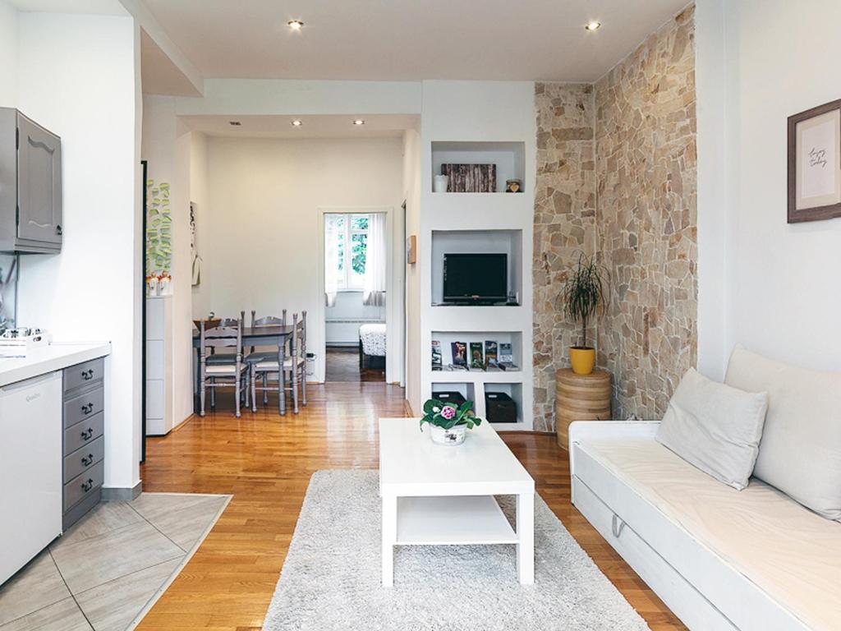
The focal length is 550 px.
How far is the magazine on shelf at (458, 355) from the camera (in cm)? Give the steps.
Edge pixels: (459, 341), (460, 369)
Physical span ≈ 25.4 cm
Apparent span = √((460 - 459)² + (369 - 341)²) = 28 px
Distance from the camera = focal length · physical span / apparent span = 550 · 25.4 / 28 = 498.9 cm
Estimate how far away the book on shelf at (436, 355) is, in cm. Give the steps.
Edge pixels: (437, 340), (436, 370)
Physical span ≈ 27.4 cm
Apparent span = √((437 - 436)² + (370 - 340)²) = 30 px
Distance from the camera = focal length · physical span / apparent span = 550 · 27.4 / 30 = 502.3 cm
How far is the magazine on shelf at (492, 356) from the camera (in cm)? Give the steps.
Edge pixels: (491, 340), (492, 369)
Physical span ≈ 26.2 cm
Apparent span = √((492 - 491)² + (369 - 340)²) = 29 px
Distance from the camera = focal length · physical span / apparent span = 550 · 26.2 / 29 = 496.9 cm
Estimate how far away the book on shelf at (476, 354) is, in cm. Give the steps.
Edge pixels: (476, 341), (477, 369)
Physical span ≈ 25.2 cm
Apparent span = √((477 - 476)² + (369 - 341)²) = 28 px
Distance from the camera = focal length · physical span / apparent span = 550 · 25.2 / 28 = 495.0 cm
